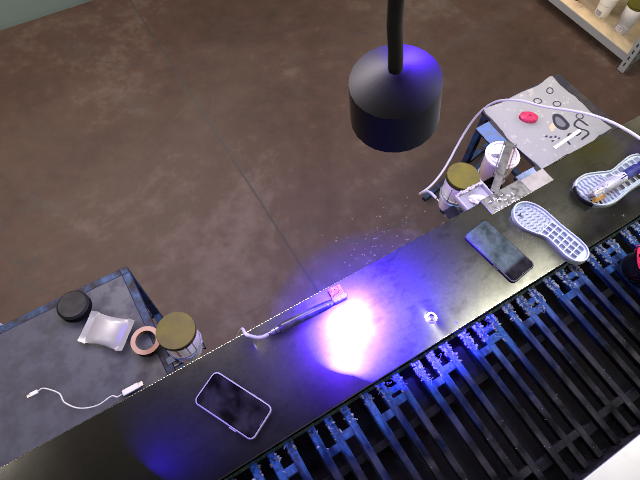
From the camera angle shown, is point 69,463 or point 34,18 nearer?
point 69,463

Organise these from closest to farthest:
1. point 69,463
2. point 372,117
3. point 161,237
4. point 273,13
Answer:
point 372,117, point 69,463, point 161,237, point 273,13

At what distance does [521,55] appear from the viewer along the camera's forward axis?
2595mm

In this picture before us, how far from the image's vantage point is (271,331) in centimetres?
104.8

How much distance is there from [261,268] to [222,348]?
3.070 ft

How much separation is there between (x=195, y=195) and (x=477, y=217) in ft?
4.259

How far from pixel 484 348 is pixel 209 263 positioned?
120.2 cm

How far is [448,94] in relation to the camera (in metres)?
2.448

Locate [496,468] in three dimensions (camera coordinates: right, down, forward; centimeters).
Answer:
(36.2, 46.9, 102.6)

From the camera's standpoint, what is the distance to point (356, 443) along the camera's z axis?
104.2cm

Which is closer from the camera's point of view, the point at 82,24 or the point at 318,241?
the point at 318,241

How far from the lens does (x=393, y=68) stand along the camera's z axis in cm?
45.5

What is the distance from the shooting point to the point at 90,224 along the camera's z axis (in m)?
2.046

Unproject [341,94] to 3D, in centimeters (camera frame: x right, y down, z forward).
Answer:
(10.5, -70.7, 243.0)

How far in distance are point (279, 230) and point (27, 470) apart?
1280 millimetres

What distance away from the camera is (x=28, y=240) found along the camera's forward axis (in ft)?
6.573

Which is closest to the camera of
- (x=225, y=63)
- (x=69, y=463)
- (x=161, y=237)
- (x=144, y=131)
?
(x=69, y=463)

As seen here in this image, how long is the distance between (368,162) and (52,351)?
4.776 ft

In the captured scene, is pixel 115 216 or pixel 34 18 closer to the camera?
pixel 115 216

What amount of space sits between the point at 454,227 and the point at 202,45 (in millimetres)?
1918

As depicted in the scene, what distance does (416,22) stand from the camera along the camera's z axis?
269.8cm

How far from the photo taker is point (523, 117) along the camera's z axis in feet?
5.139

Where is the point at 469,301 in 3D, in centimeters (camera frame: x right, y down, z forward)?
(33.1, 13.6, 110.7)
